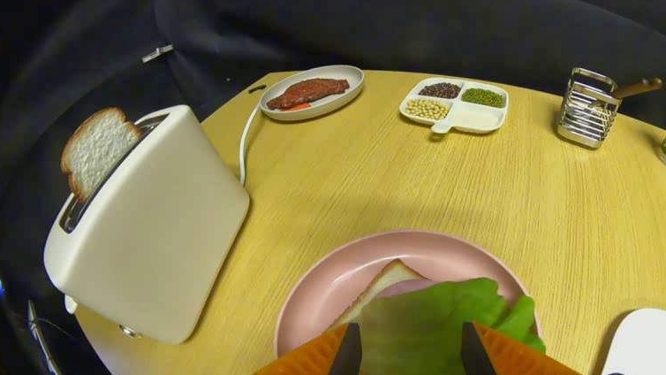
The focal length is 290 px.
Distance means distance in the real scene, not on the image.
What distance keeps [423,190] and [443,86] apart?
10.74 inches

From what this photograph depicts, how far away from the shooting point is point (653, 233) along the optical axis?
0.169 metres

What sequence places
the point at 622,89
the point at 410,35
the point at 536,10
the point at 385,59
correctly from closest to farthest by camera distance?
the point at 622,89 → the point at 536,10 → the point at 410,35 → the point at 385,59

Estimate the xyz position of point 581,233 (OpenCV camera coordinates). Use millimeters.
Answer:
(247, 48, 210)

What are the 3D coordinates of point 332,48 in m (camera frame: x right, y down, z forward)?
(-0.025, -0.388, 0.638)

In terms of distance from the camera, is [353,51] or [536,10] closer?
[536,10]

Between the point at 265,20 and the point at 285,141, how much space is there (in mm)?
478

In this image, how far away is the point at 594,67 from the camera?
0.353 meters

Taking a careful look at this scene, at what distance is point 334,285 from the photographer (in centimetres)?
23.7

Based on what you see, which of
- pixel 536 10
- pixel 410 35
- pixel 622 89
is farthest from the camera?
pixel 410 35

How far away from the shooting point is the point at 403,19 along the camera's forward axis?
50.2 centimetres

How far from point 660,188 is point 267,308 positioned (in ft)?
1.714

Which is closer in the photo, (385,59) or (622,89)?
(622,89)

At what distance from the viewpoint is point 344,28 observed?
58.0 cm

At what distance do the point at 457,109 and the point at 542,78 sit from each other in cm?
27.0

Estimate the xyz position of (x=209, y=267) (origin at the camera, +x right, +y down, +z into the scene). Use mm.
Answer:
(-131, 86, 267)

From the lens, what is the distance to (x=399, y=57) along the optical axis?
58.1 centimetres

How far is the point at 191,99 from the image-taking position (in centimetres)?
85.7

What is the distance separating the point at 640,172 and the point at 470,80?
371 millimetres

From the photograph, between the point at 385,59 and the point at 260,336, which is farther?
the point at 385,59

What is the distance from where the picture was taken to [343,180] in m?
0.352

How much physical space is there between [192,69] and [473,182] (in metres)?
0.928

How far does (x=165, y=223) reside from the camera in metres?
0.221
